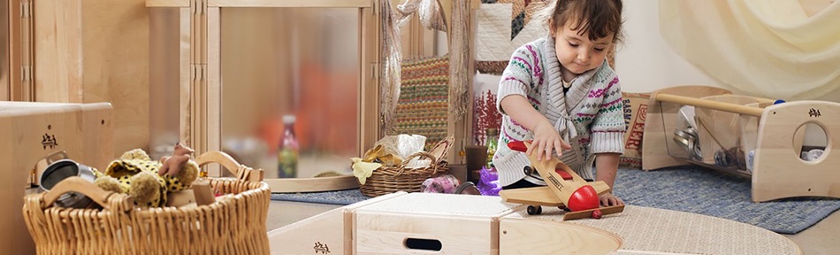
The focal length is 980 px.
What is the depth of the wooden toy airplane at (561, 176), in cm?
184.0
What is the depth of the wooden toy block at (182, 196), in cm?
119.3
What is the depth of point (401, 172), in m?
3.496
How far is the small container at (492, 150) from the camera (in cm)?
413.7
